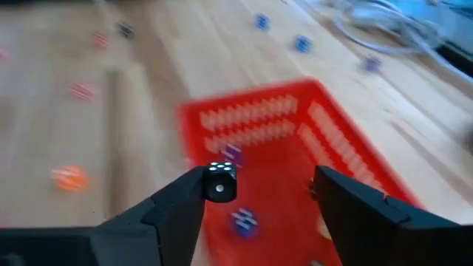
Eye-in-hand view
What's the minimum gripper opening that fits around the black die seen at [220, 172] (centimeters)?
1.3

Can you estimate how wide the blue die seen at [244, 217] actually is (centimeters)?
1.4

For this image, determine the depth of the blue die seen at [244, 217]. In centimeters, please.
16.9

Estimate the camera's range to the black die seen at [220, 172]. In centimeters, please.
9.6

